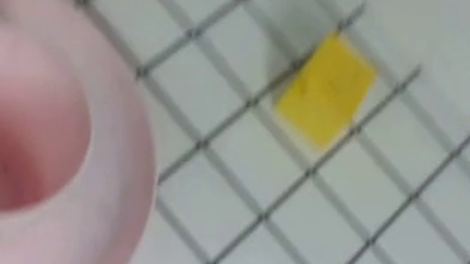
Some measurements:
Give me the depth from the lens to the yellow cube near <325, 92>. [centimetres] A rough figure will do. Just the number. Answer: 48
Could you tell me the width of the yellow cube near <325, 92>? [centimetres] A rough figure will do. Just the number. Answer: 4
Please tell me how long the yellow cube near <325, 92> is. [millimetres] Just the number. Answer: 51
